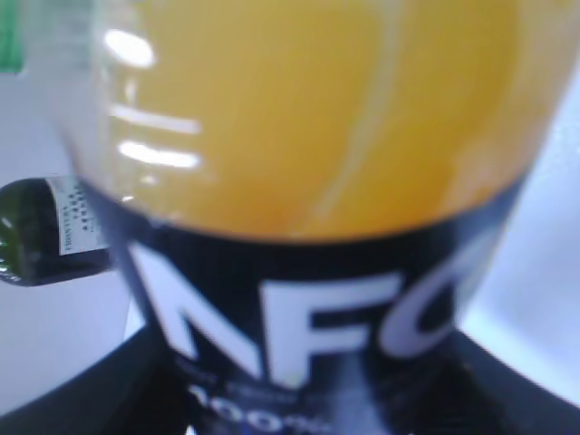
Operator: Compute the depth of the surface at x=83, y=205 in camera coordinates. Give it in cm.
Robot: Maybe 29.7 centimetres.
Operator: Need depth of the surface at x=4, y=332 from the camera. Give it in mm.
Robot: The depth is 516 millimetres.
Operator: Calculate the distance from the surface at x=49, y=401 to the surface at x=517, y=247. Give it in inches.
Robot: Just about 7.6 inches.
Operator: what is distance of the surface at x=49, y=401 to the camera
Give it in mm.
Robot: Roughly 69 millimetres from the viewpoint.
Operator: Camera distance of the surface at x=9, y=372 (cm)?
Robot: About 52.7 centimetres.
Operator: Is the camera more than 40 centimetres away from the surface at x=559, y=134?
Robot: no
